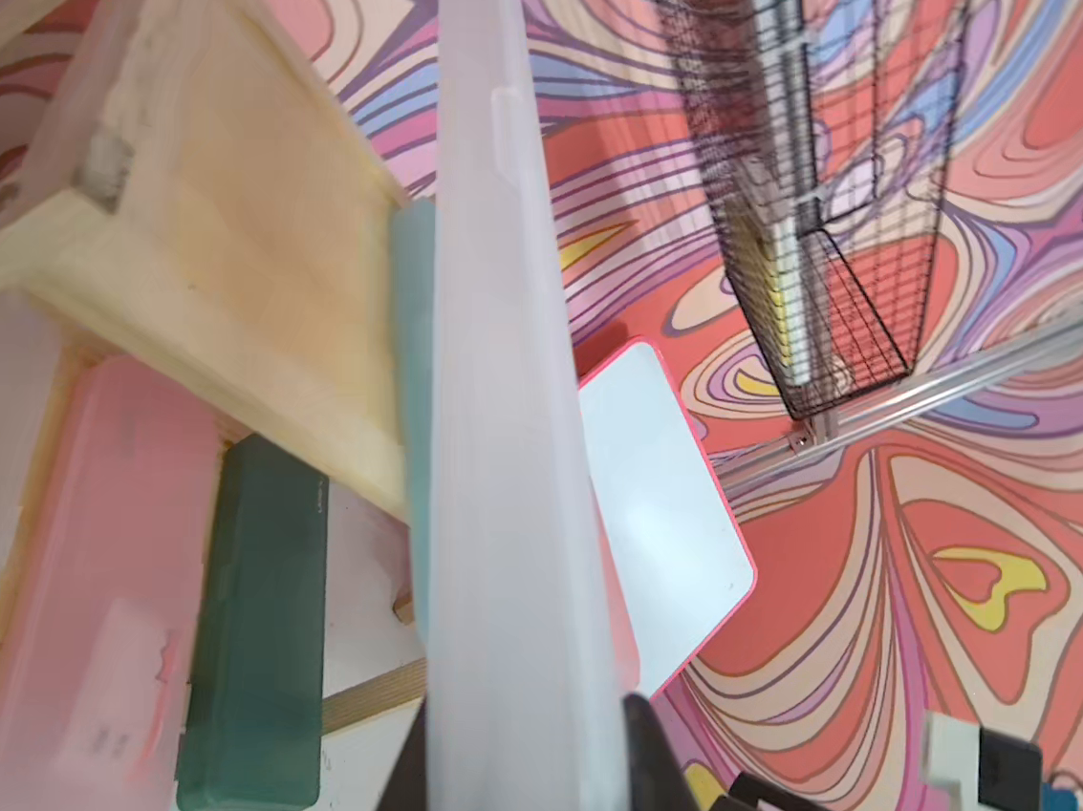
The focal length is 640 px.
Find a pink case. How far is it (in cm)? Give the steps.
Location: (68, 779)
Edge pixels: (18, 600), (191, 650)
Apparent span = sqrt((191 - 18)^2 + (650 - 600)^2) = 180 px
True span ≈ 7.5 cm
Depth = focal length * true span / apparent span = 640 * 7.5 / 180 = 26.7 cm
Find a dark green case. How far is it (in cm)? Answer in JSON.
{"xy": [253, 713], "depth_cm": 32.5}
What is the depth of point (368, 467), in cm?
19.5
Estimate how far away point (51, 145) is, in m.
0.121
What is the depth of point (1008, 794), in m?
0.298
